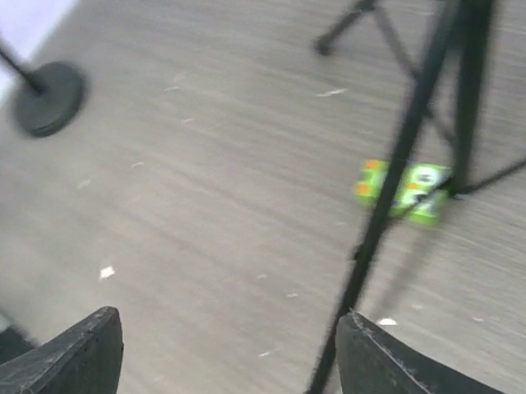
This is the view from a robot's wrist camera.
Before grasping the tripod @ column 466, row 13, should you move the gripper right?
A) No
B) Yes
B) Yes
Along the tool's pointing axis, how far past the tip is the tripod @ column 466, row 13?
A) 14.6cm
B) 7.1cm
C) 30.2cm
A) 14.6cm
